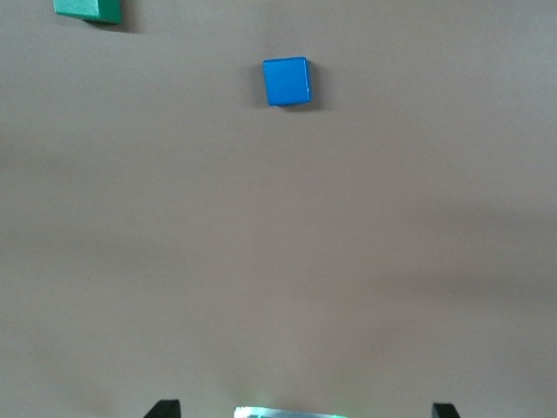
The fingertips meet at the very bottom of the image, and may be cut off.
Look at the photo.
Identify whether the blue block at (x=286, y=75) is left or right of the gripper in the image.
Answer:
left
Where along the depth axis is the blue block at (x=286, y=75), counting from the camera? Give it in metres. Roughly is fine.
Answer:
0.49
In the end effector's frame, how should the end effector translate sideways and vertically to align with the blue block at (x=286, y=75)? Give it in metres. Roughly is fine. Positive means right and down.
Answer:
[-0.05, -0.23]
